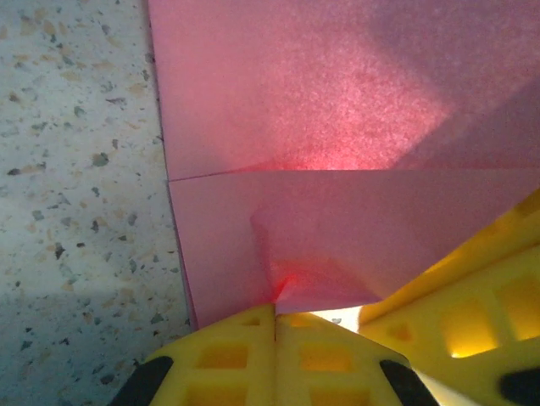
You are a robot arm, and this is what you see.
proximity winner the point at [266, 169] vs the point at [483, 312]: the point at [483, 312]
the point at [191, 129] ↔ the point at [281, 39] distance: 3 cm
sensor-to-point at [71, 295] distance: 7 cm
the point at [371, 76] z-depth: 8 cm
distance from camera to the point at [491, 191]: 7 cm
